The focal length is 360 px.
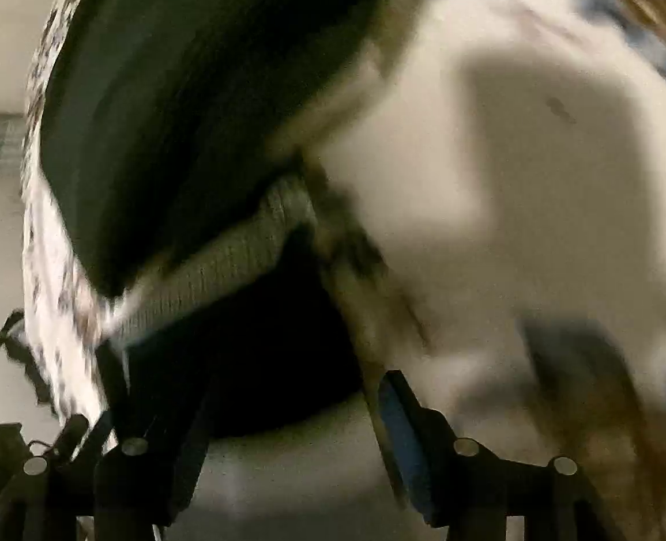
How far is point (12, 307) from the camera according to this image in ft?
3.836

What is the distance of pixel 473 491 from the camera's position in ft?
0.197

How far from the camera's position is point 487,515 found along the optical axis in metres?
0.053

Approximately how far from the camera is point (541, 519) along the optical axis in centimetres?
5.3

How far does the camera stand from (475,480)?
2.49 inches

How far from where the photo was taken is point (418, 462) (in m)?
0.078

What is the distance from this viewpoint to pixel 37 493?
0.145 ft

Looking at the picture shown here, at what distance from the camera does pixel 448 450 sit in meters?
0.077
